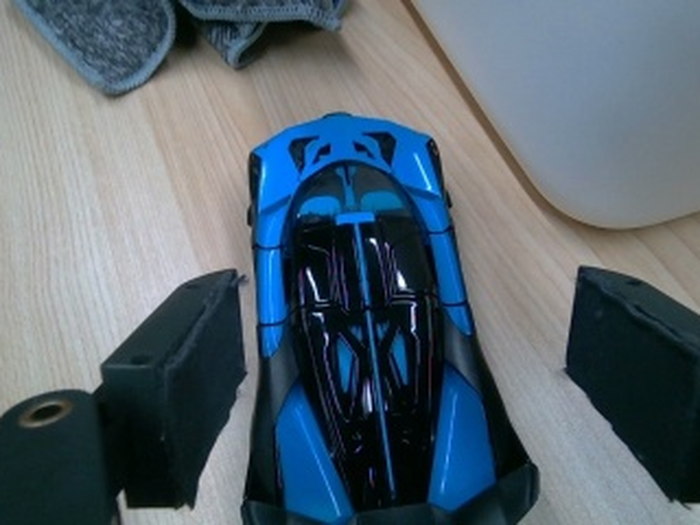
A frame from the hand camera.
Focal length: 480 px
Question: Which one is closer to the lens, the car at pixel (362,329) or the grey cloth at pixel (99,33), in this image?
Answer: car

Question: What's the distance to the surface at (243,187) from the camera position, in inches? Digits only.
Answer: 7.4

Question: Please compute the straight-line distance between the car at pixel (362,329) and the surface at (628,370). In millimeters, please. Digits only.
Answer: 66

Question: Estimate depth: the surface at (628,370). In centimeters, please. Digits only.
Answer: 7.8

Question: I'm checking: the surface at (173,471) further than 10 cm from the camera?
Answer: Nope.

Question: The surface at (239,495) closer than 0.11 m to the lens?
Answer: Nope.

